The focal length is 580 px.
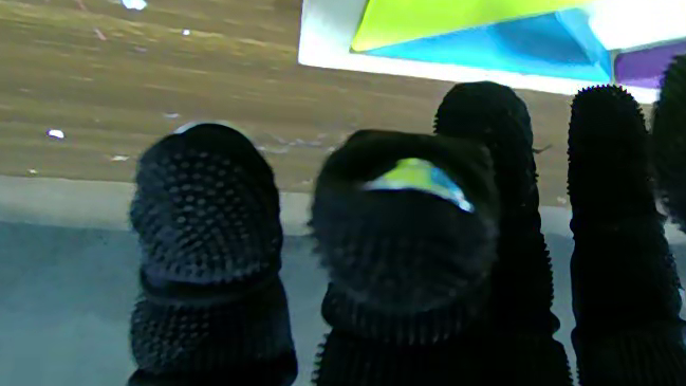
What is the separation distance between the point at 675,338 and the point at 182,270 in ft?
0.305

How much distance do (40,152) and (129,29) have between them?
14.5 centimetres

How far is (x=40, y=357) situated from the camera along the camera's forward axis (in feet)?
1.373

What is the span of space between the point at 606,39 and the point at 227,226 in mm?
101

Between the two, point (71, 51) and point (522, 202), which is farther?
point (71, 51)

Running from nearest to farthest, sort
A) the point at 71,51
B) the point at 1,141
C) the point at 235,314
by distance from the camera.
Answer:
the point at 235,314 < the point at 71,51 < the point at 1,141

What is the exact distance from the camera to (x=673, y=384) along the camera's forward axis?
0.340ft

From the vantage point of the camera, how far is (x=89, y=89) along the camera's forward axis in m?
0.185

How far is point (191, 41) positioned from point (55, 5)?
28mm

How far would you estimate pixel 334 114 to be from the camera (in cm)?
19.9

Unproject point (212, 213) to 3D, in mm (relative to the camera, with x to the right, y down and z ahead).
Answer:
(-17, 2, 87)

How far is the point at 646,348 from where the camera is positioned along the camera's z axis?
0.356 ft

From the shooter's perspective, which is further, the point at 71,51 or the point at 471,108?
the point at 71,51

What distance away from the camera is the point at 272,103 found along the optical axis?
18.8 centimetres

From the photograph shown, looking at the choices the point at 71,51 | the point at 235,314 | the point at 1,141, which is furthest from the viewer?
the point at 1,141

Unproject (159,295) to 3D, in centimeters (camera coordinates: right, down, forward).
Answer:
(-2.7, 1.5, 9.7)

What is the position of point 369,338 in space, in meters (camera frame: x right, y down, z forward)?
(0.004, 0.020, 0.084)

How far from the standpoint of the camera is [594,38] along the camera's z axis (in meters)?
0.127

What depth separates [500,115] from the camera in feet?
0.370

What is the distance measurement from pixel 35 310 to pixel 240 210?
0.385m

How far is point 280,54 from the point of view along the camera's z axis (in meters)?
0.148

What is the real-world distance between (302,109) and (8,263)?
1.019 feet
